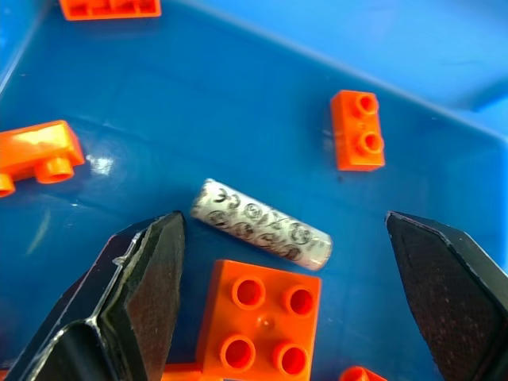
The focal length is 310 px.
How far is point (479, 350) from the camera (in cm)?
6.1
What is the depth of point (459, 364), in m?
0.07
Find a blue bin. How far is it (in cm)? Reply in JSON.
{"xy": [216, 89], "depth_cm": 12.4}
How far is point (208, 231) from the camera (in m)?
0.11
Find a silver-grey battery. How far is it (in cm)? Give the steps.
Location: (221, 206)
Opposite edges: (198, 195), (328, 257)
Size in pixels = sqrt((328 - 198)^2 + (257 - 195)^2) = 144 px
Actual size ≈ 5.0 cm
Distance from the camera = focal length * actual size / size in pixels = 310 * 5.0 / 144 = 10.8 cm
